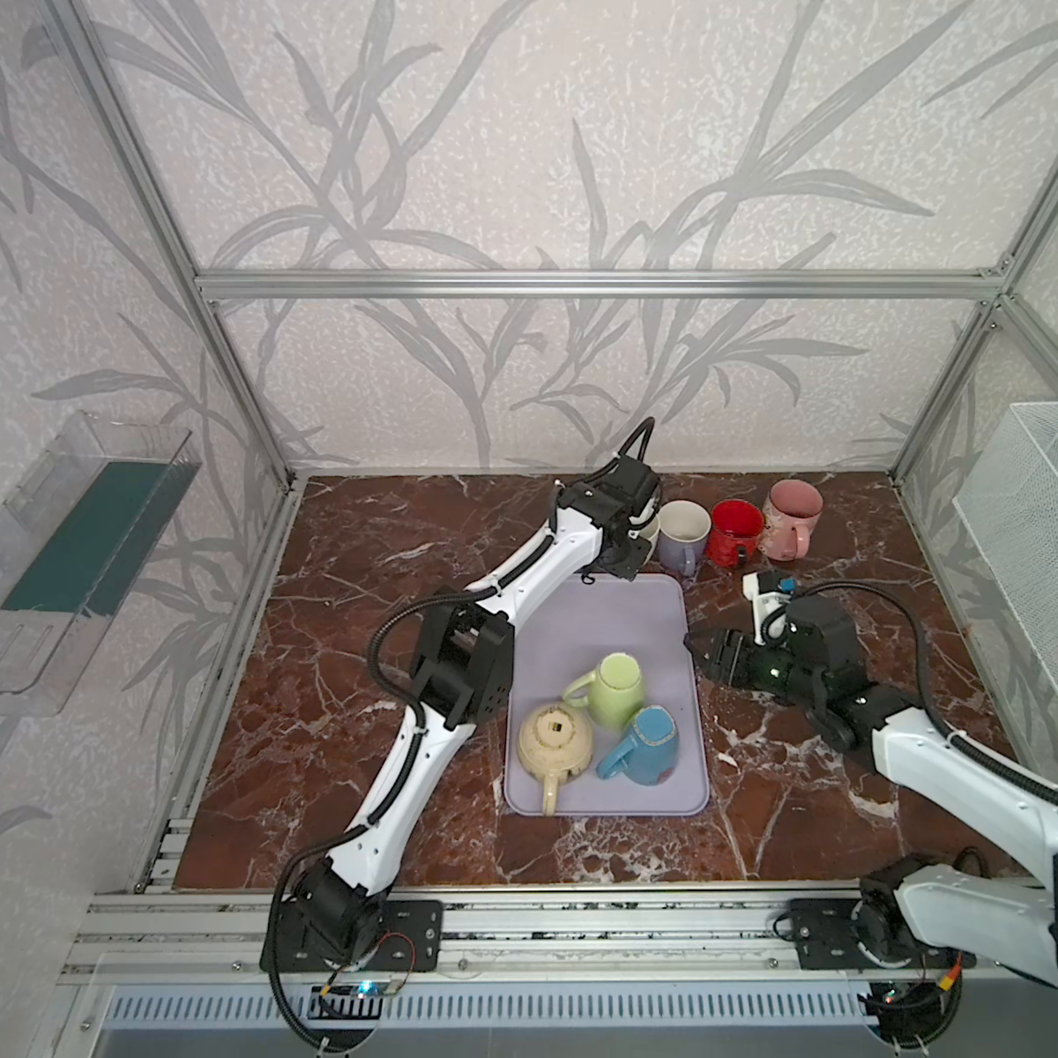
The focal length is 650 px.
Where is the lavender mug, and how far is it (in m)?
(681, 535), 1.103 m
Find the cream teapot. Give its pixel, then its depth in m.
(555, 744), 0.812 m
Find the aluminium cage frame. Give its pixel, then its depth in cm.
(215, 289), 96.1 cm
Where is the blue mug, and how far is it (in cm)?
(651, 753), 80.2 cm
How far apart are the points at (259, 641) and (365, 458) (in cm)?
41.0
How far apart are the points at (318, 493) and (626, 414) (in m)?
0.592
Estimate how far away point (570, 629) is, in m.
1.018
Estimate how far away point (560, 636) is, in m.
1.003
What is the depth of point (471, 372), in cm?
111.7
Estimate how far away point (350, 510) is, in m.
1.184
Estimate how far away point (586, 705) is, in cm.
91.5
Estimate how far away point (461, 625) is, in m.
0.679
